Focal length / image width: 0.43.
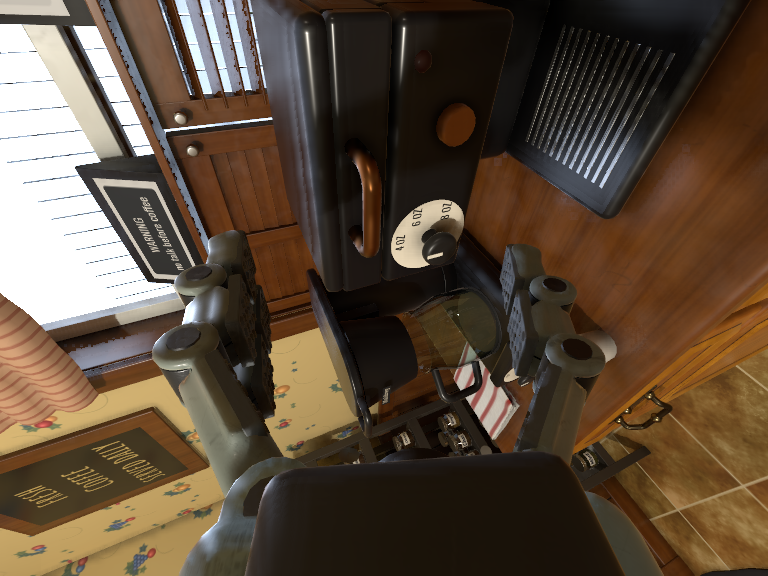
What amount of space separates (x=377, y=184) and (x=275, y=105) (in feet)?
0.450

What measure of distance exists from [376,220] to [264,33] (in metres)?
0.145

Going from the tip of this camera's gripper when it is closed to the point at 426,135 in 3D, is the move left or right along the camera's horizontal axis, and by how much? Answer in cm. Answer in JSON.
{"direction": "right", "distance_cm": 2.5}

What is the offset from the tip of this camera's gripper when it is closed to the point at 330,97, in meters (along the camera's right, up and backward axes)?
(-0.025, 0.086, -0.022)

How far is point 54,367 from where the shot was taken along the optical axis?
604 millimetres

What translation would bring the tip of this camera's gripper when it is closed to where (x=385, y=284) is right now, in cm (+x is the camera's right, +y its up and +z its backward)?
(0.3, -0.1, -41.4)

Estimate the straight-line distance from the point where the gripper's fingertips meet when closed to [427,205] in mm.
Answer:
104

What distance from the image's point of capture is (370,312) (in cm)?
53.4

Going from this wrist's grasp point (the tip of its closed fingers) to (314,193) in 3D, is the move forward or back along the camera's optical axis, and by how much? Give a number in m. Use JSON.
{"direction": "forward", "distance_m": 0.058}

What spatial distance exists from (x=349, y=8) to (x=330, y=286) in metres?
0.162

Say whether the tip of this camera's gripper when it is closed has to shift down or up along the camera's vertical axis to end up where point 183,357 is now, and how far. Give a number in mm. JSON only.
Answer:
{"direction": "down", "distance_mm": 22}

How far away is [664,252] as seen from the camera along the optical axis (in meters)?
0.322

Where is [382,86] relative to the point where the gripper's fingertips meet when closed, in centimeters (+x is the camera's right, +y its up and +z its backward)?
(0.0, 9.3, -2.5)

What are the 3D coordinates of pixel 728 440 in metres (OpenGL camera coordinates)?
(1.084, -0.480, -1.088)

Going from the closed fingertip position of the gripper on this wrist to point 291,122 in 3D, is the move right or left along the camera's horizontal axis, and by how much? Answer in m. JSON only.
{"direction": "left", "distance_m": 0.055}

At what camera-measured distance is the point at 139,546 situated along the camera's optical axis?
1330mm

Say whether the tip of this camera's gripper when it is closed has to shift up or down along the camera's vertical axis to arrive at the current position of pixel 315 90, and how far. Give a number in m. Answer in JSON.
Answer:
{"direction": "up", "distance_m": 0.086}

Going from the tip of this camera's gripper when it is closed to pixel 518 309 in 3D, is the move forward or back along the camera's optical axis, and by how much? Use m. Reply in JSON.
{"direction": "back", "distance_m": 0.032}

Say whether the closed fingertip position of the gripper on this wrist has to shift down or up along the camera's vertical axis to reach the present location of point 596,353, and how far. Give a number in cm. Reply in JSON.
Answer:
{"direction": "down", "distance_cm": 2.4}

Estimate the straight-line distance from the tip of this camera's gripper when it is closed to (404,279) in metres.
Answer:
0.426
